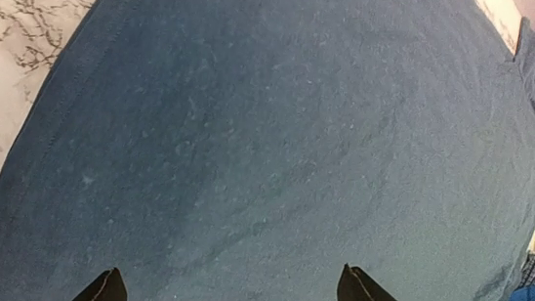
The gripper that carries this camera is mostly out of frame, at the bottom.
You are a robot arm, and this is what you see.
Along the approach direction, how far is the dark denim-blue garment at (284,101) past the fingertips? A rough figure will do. Around 0.13 m forward.
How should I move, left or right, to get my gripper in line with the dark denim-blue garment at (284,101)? Hmm, right.
